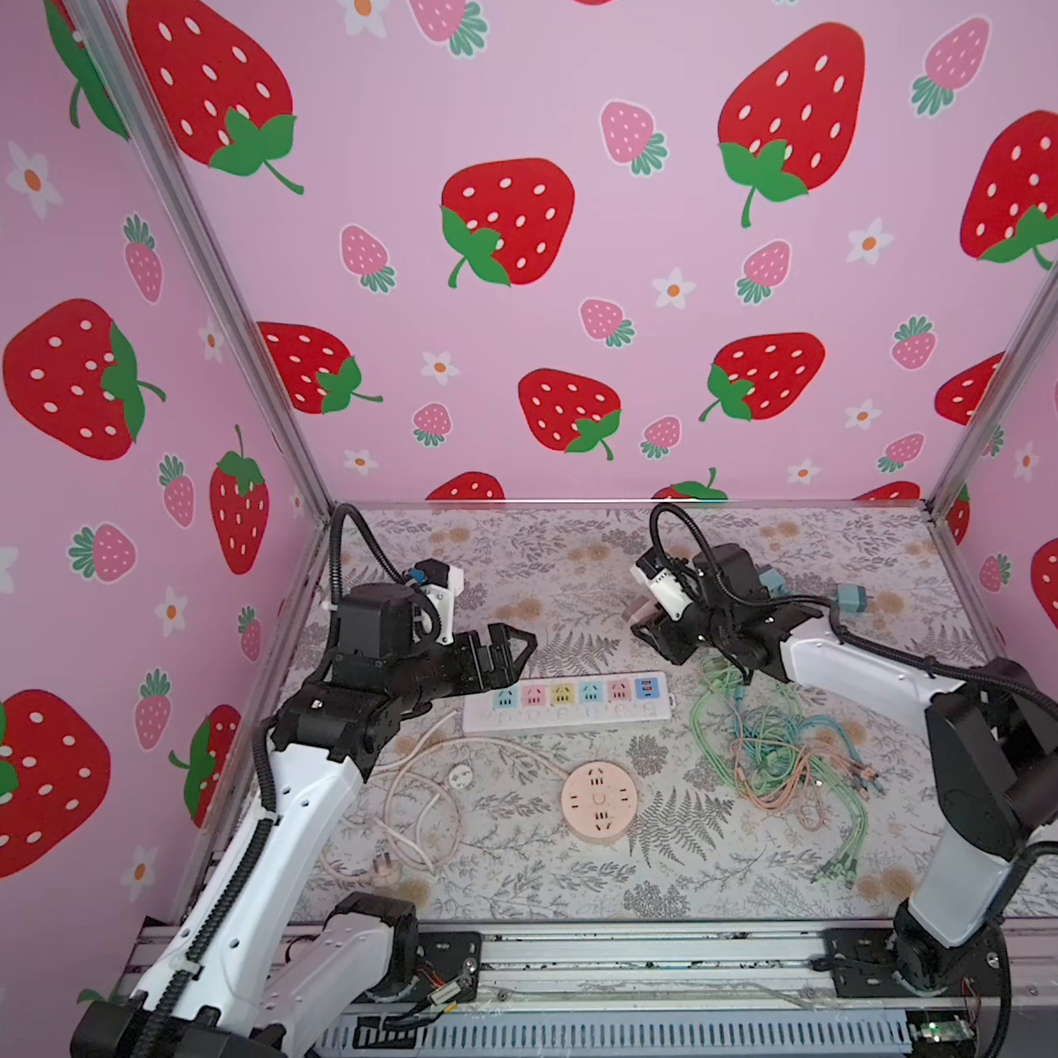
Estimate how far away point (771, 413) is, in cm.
112.8
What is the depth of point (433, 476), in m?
1.23
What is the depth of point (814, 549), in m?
1.18
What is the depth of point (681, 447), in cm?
118.1
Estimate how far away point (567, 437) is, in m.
1.16
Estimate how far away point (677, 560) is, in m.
0.80
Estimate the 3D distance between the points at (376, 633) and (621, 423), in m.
0.71
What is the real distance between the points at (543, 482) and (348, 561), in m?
0.39
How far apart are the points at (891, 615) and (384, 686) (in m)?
0.85
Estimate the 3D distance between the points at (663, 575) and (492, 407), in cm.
49.9
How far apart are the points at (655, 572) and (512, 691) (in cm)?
30.6
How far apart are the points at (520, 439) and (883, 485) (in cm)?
70.6
